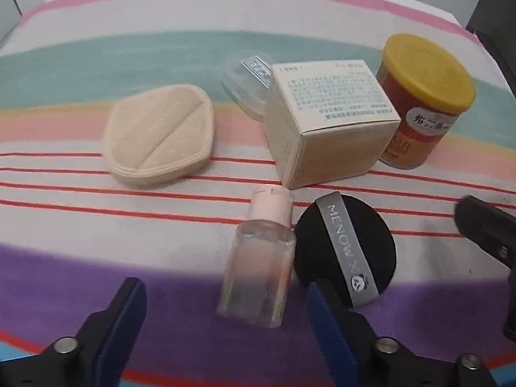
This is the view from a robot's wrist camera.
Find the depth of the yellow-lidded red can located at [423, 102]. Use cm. 12.2 cm.
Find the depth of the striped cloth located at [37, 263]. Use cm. 14.8 cm.
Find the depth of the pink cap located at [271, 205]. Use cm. 13.7 cm.
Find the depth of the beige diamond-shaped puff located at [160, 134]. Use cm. 16.0 cm.
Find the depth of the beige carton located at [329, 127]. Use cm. 11.9 cm.
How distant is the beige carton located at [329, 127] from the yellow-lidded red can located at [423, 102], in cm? 5.6 cm.
